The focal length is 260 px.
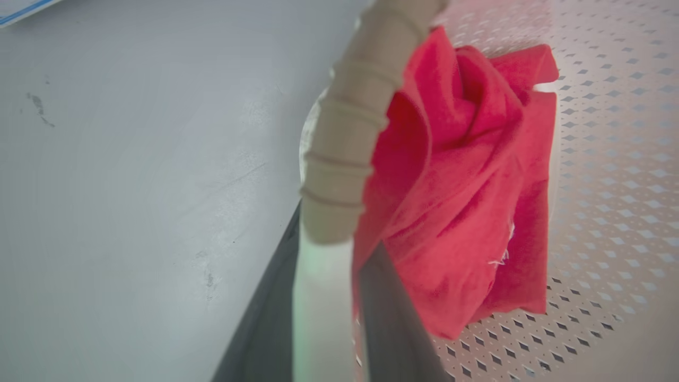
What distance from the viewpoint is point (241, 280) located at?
38.5cm

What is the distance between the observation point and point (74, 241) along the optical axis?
33.2 cm

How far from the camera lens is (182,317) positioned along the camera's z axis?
0.379 meters

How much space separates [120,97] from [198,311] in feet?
1.021

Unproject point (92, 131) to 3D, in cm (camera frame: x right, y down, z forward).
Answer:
(-30.1, -6.2, 30.5)

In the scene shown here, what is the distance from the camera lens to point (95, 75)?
290 mm

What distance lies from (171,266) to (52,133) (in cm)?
22.2

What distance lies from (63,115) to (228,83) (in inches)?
7.93

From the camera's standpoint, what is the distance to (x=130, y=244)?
1.137 ft

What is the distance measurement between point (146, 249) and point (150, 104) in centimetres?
19.6

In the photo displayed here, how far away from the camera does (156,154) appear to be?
0.326 metres

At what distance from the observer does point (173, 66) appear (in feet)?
0.998

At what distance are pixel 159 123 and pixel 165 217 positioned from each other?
125 mm

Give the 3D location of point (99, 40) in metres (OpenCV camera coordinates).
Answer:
(-0.274, -0.163, 0.281)

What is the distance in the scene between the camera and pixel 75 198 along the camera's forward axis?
32.0 centimetres

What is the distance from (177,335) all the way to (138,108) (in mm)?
326

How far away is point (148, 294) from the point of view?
1.188 feet

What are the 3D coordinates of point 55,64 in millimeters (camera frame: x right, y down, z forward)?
(-327, -137, 278)
